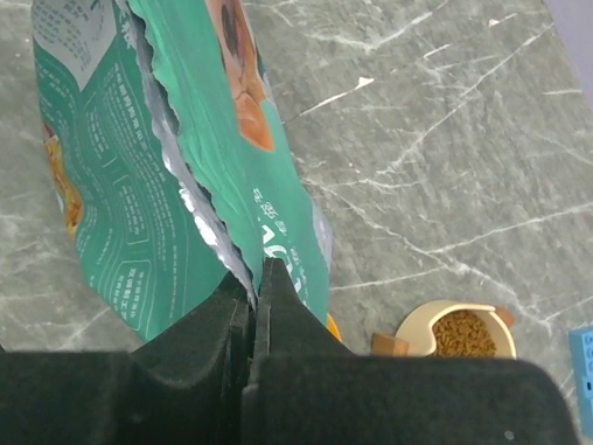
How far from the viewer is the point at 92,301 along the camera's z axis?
17.26 inches

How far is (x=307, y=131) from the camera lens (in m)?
0.513

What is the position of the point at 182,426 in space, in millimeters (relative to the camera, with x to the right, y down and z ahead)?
(-11, 20, 50)

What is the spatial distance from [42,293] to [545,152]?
575 millimetres

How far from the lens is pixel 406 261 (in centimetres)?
55.0

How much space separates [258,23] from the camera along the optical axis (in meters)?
0.496

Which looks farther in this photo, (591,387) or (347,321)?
(591,387)

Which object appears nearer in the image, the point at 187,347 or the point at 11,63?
the point at 187,347

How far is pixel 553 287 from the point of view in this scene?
621mm

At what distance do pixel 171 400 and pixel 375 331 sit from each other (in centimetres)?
50.8

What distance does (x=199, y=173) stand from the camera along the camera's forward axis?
0.429 ft

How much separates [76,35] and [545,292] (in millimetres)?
591

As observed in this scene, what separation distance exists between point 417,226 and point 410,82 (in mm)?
158

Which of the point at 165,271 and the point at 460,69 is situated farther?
the point at 460,69

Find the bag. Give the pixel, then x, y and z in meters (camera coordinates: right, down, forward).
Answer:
(161, 122), at (-0.036, -0.027, 0.133)

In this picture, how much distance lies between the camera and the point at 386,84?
546 millimetres

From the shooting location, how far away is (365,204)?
535mm

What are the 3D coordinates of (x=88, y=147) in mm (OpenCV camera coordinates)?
(-98, -35, 232)
